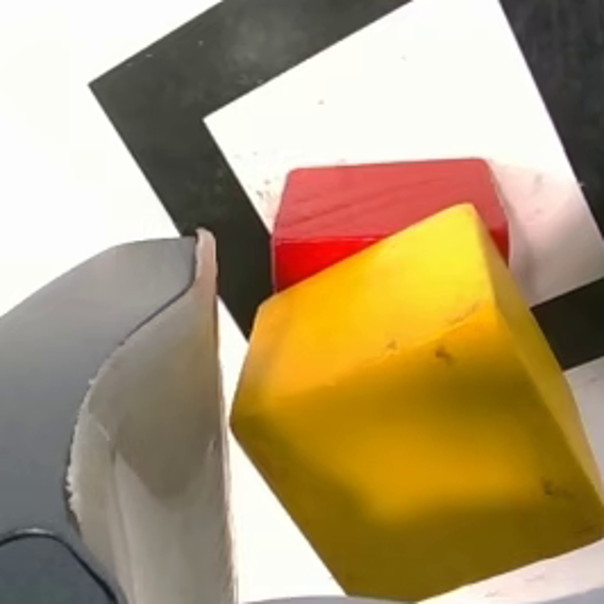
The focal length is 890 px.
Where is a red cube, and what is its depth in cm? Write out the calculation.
Position in the image: (339, 207)
Endpoints: (274, 231), (499, 199)
Span in pixels = √((499 - 274)² + (231 - 199)²) = 227 px
Actual span ≈ 4.2 cm
Distance from the camera = focal length × actual span / span in pixels = 890 × 4.2 / 227 = 16.5 cm
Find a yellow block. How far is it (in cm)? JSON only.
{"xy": [405, 412], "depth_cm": 11.6}
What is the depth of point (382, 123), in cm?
18.0
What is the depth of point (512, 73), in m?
0.171
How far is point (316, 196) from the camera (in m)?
0.170
